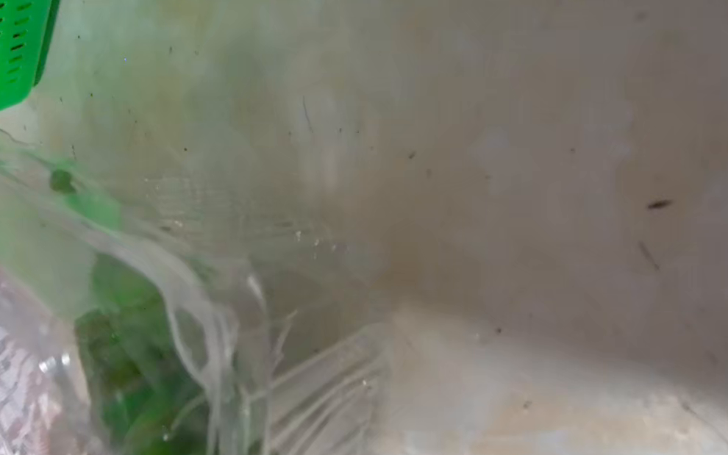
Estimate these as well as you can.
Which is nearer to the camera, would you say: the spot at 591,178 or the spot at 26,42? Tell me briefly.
The spot at 591,178 is nearer.

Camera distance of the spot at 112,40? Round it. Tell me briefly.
19cm.

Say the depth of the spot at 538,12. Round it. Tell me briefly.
I'd say 11cm.

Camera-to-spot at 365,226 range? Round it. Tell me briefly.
About 14cm.

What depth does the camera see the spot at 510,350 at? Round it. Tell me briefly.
Its depth is about 12cm.

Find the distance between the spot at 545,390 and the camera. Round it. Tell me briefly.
Around 12cm.

